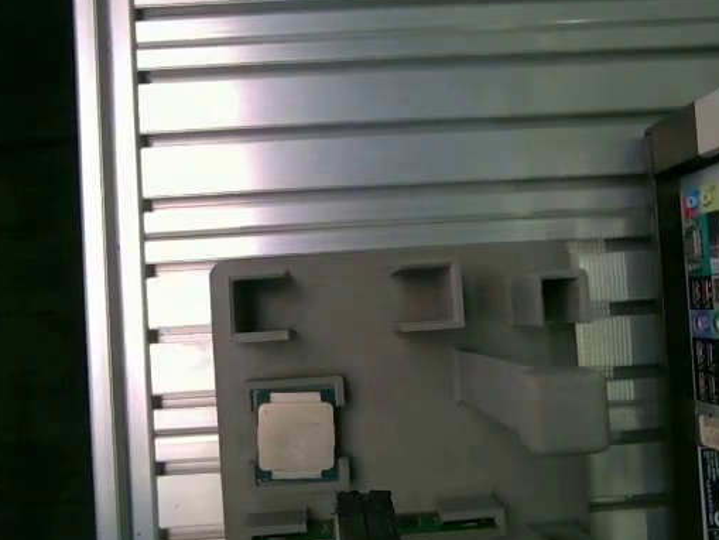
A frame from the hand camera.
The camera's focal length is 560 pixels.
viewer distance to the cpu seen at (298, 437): 0.31 metres
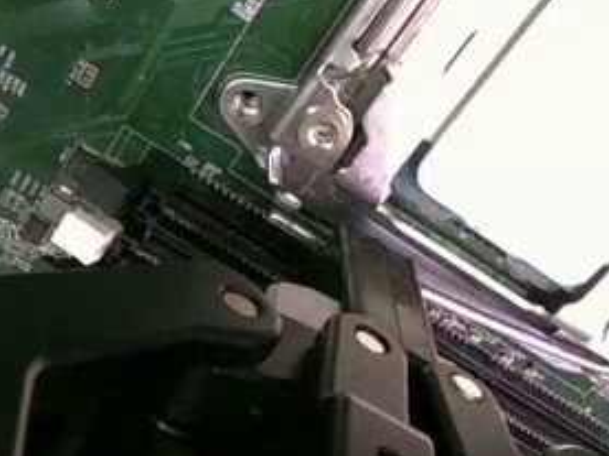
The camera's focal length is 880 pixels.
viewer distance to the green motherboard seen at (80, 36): 0.15 metres
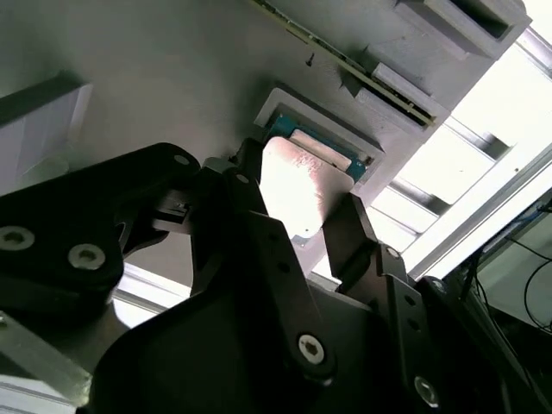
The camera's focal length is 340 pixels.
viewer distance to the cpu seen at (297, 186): 0.15 metres
